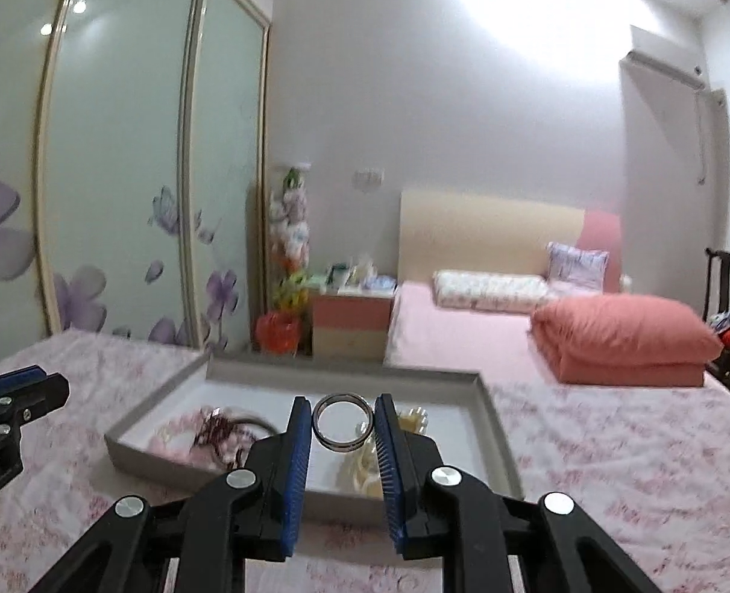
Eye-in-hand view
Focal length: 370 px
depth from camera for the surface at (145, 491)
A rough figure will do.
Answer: 23 cm.
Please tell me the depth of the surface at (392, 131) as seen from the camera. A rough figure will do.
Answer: 213 cm.
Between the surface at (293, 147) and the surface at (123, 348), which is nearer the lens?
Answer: The surface at (123, 348).
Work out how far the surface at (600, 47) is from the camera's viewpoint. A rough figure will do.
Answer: 178 cm.
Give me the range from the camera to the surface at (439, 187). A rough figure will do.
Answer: 217 cm.
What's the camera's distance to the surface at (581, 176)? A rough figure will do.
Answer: 202 cm.
